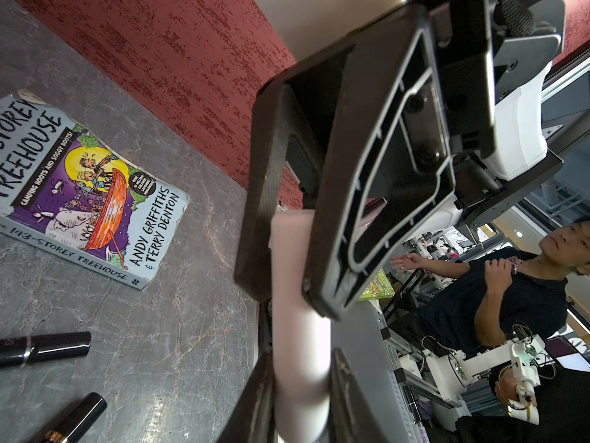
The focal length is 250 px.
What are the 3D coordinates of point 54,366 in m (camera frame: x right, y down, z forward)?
(-0.196, 0.111, 0.209)

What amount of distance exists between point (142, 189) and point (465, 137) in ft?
1.142

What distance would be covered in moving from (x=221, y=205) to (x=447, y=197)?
45.3 centimetres

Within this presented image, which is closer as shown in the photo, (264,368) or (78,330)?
(264,368)

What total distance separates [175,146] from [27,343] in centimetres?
36.6

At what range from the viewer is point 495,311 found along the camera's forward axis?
0.983 meters

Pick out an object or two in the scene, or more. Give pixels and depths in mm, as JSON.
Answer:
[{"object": "dark shirt", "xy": [524, 299], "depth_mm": 960}, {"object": "white lipstick", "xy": [298, 317], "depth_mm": 72}]

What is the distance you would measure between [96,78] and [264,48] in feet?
0.972

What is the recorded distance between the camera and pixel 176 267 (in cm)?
34.6

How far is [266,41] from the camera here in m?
0.488

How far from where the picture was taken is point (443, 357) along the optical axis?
84.6 centimetres

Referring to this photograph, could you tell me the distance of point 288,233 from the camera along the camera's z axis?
2.76 inches

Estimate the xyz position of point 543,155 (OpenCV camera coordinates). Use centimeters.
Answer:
(29.7, -7.4, 28.8)

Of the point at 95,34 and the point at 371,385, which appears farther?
the point at 371,385

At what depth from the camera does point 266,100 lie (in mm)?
103

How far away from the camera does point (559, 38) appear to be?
144mm

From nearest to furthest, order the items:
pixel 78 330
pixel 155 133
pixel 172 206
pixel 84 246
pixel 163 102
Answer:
1. pixel 78 330
2. pixel 84 246
3. pixel 172 206
4. pixel 155 133
5. pixel 163 102

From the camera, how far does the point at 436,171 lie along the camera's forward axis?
0.305 ft
